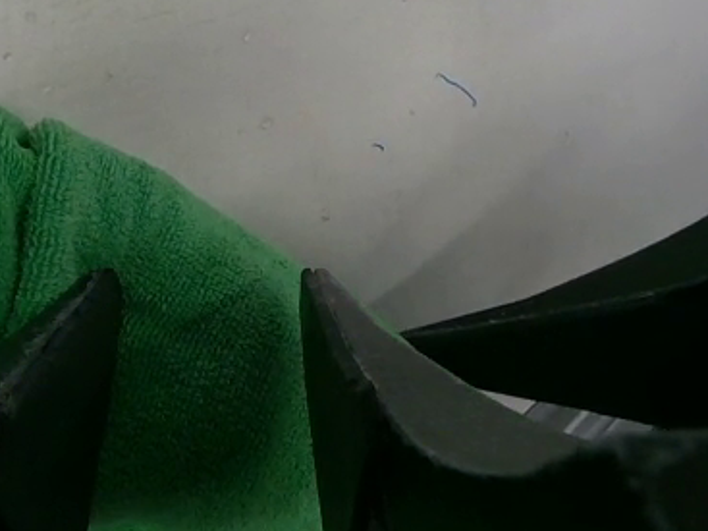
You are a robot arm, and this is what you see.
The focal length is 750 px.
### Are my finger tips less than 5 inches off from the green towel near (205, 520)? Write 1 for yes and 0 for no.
1

